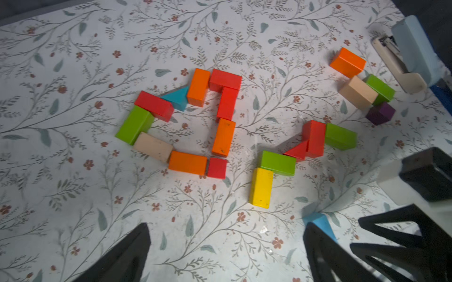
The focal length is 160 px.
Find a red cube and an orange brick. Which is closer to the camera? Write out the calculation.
Red cube: pixel (217, 163), depth ≈ 26.3 cm
Orange brick: pixel (349, 64), depth ≈ 33.9 cm
Comparison: 26.3 < 33.9
Closer to the camera: red cube
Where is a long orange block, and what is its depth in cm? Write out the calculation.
Pixel: (226, 125)
Edges: (219, 155), (228, 120)
Size in pixels = √((228 − 219)² + (155 − 120)²) = 36 px
Actual size ≈ 6.0 cm
Distance = focal length × actual size ÷ size in pixels = 160 × 6.0 ÷ 36 = 26.7 cm
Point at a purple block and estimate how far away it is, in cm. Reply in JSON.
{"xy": [380, 114], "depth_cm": 31.8}
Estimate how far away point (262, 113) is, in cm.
32.4
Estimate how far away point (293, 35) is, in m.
0.38
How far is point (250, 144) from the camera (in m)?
0.31
